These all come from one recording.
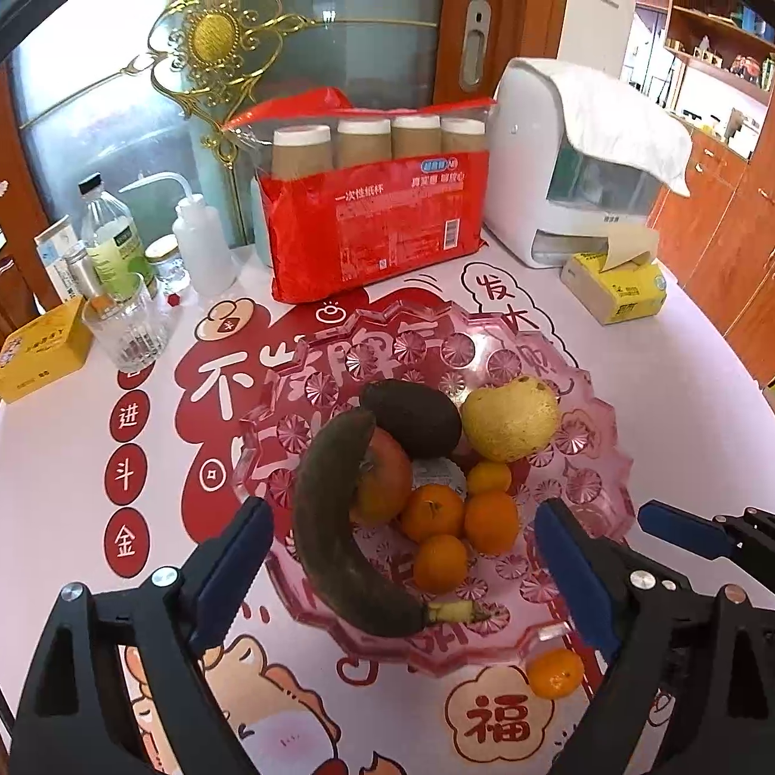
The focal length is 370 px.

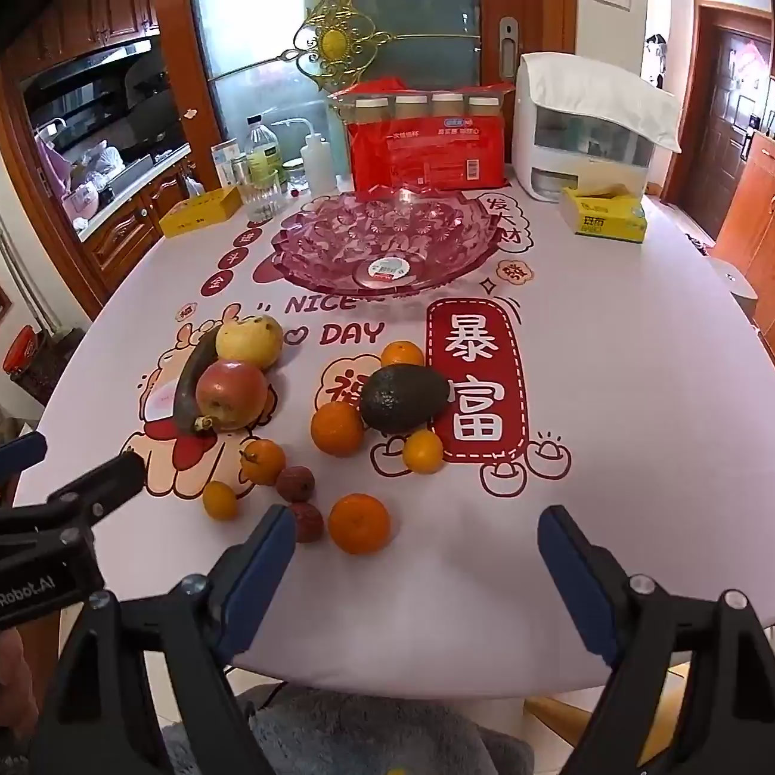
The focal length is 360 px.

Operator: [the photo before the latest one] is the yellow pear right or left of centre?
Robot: right
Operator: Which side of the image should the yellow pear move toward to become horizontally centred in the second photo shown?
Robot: right
